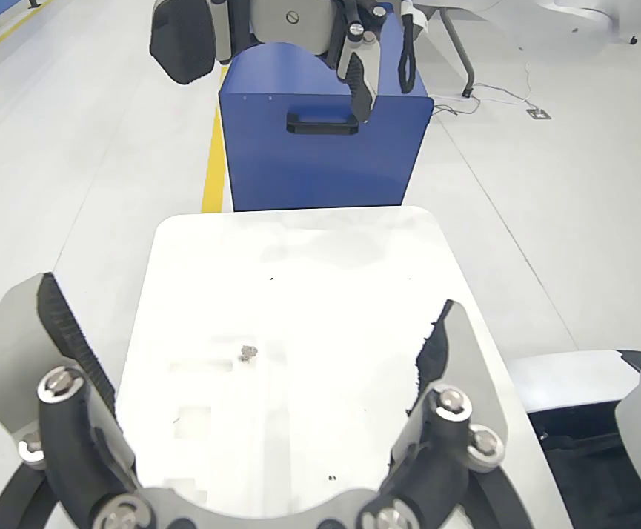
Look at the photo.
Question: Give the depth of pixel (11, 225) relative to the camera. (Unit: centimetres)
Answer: 147.2 cm

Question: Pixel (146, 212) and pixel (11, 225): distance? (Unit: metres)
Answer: 0.662 m

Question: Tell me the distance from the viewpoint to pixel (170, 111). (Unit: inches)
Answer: 87.1 in

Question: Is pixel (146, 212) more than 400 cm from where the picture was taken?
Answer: no

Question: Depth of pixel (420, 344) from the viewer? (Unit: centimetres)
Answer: 59.7 cm

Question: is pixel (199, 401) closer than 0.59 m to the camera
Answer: yes

